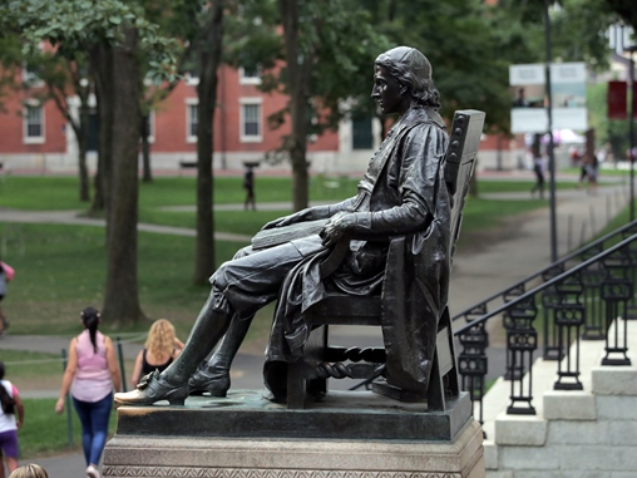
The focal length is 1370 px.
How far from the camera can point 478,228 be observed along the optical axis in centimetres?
4059

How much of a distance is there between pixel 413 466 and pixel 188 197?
149ft

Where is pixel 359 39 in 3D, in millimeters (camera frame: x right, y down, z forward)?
(730, -3571, 24490)

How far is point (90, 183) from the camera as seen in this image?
198 feet

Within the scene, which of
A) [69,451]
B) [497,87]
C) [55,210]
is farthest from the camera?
[55,210]

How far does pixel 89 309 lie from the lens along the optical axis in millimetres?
12292

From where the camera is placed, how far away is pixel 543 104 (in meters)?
28.4

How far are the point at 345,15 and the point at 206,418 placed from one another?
53.4 feet

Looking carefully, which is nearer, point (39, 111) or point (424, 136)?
point (424, 136)

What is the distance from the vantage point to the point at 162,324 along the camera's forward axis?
12.5 m

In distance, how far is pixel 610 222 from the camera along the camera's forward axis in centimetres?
3891

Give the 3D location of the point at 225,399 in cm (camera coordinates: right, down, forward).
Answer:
(-54, 92, 783)

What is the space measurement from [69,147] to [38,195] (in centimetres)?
1941

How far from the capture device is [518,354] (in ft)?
59.8

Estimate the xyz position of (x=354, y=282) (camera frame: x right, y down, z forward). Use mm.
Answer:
(194, 239, 7438)

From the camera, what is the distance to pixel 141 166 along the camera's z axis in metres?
71.8

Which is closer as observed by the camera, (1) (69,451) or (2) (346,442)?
(2) (346,442)

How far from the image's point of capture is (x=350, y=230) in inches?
287

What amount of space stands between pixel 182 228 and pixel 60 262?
8.91 meters

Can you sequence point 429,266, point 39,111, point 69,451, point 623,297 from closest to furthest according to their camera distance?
point 429,266 < point 623,297 < point 69,451 < point 39,111

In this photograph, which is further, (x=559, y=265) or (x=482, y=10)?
(x=482, y=10)

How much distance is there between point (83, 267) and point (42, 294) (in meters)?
3.78

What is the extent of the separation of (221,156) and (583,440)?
203 feet
